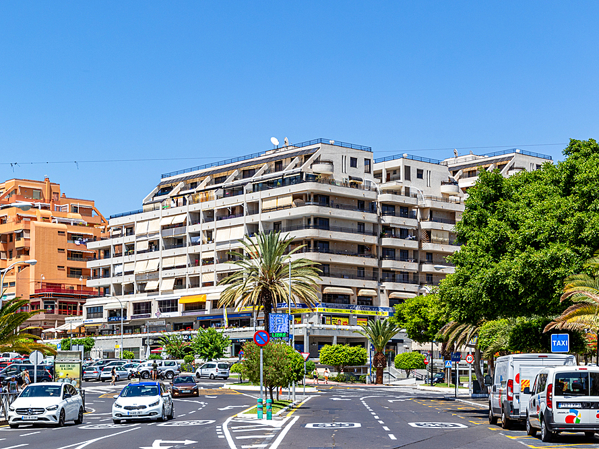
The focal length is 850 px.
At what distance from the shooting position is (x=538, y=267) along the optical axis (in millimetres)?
32912

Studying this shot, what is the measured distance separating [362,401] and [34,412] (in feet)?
71.8

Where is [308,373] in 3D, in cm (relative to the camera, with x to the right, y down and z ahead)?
(81, 1285, 7300)

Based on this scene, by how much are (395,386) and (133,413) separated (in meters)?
46.1

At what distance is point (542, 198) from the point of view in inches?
1411

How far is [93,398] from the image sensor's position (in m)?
53.4

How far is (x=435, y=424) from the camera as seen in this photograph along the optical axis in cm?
2843

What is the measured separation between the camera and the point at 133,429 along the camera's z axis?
2740 centimetres

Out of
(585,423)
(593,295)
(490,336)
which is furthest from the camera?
(490,336)

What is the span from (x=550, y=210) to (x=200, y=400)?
971 inches

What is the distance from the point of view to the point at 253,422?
29.2 metres

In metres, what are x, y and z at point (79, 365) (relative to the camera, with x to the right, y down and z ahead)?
(-13.76, 8.82, 53.43)

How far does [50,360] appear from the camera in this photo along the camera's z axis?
76172 mm

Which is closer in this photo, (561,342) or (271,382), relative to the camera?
(561,342)

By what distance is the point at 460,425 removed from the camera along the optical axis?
91.6ft

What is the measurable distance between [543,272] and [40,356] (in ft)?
74.3

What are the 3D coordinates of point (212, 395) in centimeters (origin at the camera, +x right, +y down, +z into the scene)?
(-566, 1115, 5545)

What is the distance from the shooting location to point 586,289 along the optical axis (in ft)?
98.0

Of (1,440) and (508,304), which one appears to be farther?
(508,304)

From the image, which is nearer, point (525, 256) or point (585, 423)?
point (585, 423)

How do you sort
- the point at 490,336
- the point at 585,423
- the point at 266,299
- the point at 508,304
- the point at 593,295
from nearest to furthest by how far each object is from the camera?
the point at 585,423, the point at 593,295, the point at 508,304, the point at 490,336, the point at 266,299

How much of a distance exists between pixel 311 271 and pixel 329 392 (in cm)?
1323

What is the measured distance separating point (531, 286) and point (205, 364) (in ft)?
165
